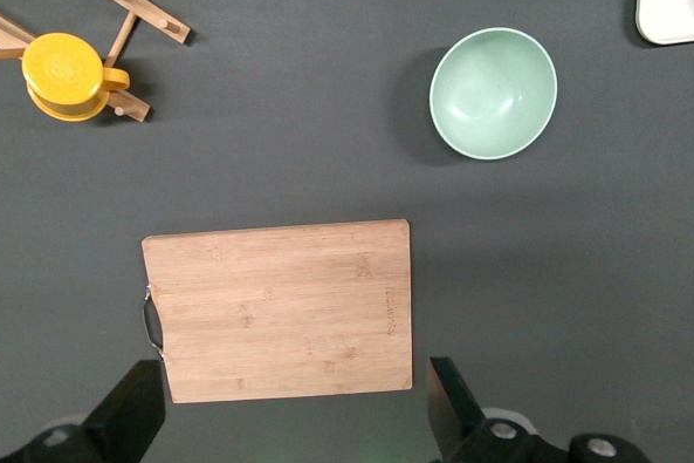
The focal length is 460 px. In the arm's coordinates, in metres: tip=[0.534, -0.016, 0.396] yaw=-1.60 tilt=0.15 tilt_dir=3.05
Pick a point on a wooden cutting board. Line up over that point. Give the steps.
Wooden cutting board: at (287, 311)
Going straight down, the gripper lands at: (319, 188)
Gap right in the picture ≈ -0.044 m
Gap up in the picture ≈ -0.157 m
Picture right, in the arm's axes = (cos(yaw), sin(yaw)) = (cos(-1.60), sin(-1.60)) = (-0.029, -1.000)
Picture up, in the arm's axes = (-sin(yaw), cos(yaw)) = (1.000, -0.029)
Move = gap right · picture right + gap up · picture up = -0.044 · (-0.029, -1.000) + (-0.157) · (1.000, -0.029) = (-0.156, 0.049) m
New position = tip + move = (0.534, -0.016) + (-0.156, 0.049) = (0.378, 0.033) m
Length of the move = √((-0.156)² + 0.049²) = 0.164 m
Already lined up (within 0.02 m)? 0.164 ≥ 0.02, so no
